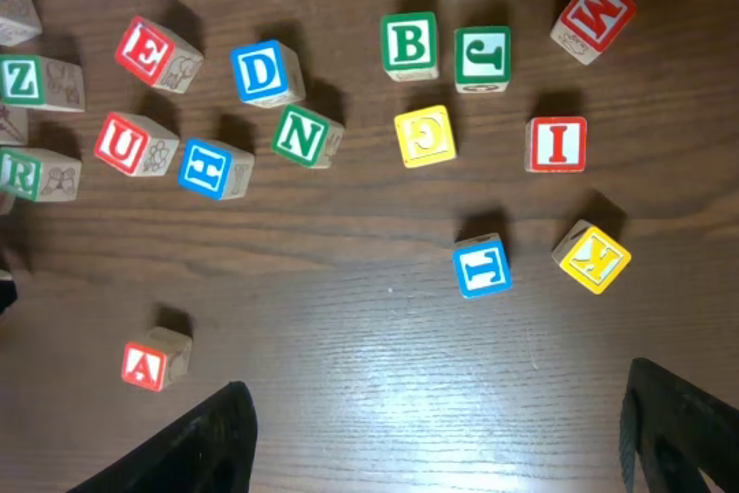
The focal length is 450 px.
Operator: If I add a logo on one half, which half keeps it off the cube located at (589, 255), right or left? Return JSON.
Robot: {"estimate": "left"}
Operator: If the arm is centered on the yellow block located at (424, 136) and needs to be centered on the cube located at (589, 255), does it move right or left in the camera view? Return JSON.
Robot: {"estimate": "right"}
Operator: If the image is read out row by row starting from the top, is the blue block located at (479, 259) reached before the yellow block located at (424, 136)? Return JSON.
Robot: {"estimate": "no"}
